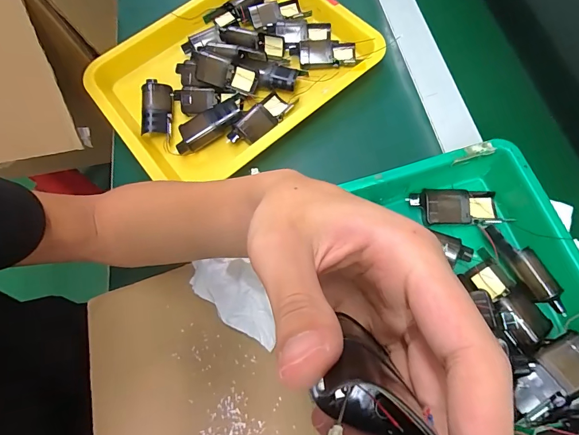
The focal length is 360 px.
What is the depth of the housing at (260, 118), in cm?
43.7
